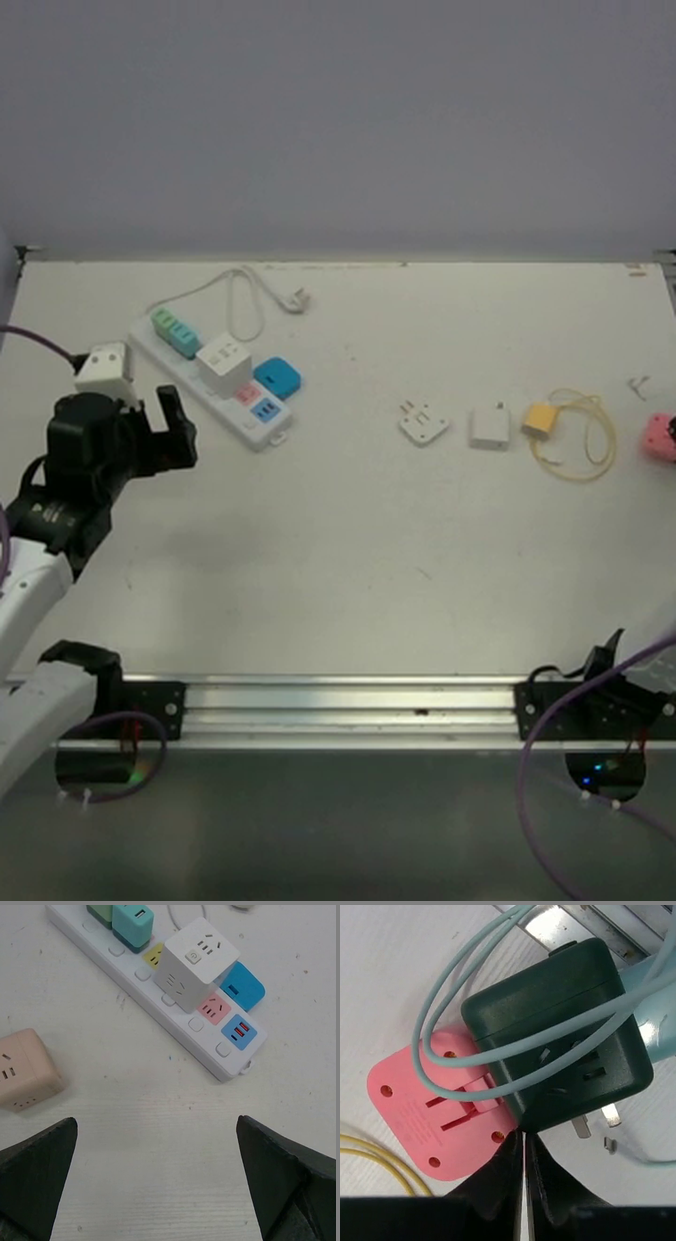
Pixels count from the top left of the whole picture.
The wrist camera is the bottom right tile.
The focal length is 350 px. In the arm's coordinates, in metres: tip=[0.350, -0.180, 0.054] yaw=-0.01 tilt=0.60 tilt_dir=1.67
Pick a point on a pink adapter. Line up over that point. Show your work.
Pink adapter: pixel (435, 1110)
Where the gripper would land: (530, 1107)
Gap right in the picture ≈ -0.039 m
Gap up in the picture ≈ 0.011 m
Picture right, in the arm's axes = (cos(yaw), sin(yaw)) = (cos(-0.01), sin(-0.01)) = (1.000, -0.010)
Picture up, in the arm's axes = (-sin(yaw), cos(yaw)) = (0.010, 1.000)
Move = gap right · picture right + gap up · picture up = -0.039 · (1.000, -0.010) + 0.011 · (0.010, 1.000) = (-0.039, 0.011) m
Goal = tip + move = (0.350, -0.180) + (-0.039, 0.011) = (0.311, -0.169) m
Length of the move = √((-0.039)² + 0.011²) = 0.041 m
Lined up already (within 0.02 m)? 0.041 ≥ 0.02, so no
